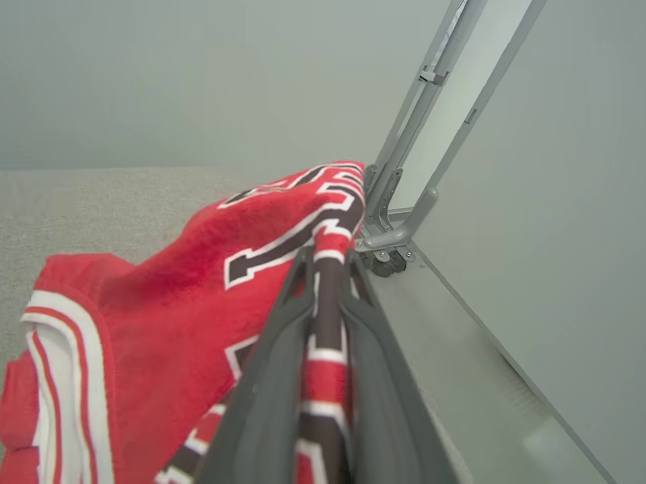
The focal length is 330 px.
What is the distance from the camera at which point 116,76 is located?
1.717 ft

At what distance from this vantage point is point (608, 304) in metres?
0.49

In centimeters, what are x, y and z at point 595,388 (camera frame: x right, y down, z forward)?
(44.5, 24.0, 51.3)

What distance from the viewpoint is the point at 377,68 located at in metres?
0.70

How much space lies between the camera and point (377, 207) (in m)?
0.86

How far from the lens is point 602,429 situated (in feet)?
1.67

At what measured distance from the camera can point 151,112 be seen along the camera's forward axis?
0.58 metres

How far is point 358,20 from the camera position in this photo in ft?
2.02

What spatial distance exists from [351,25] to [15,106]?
22.89 inches

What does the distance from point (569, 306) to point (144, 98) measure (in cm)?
81.2

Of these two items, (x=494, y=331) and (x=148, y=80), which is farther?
(x=494, y=331)

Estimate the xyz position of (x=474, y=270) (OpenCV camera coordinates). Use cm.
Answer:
(32.4, 6.1, 69.7)

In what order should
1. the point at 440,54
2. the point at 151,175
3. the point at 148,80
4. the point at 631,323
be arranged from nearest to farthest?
the point at 151,175
the point at 631,323
the point at 148,80
the point at 440,54

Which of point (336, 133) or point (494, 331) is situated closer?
point (494, 331)

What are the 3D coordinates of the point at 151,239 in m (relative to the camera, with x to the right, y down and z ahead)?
(-0.161, -0.002, 0.307)

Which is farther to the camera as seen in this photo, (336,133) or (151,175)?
(336,133)

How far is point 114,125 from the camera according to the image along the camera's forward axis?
0.57 m

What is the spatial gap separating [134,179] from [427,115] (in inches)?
25.68

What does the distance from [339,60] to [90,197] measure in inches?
20.95

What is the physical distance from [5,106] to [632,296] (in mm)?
990

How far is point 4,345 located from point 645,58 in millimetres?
773

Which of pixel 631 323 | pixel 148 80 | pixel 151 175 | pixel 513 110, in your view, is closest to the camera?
pixel 151 175

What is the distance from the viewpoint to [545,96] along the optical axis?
21.89 inches
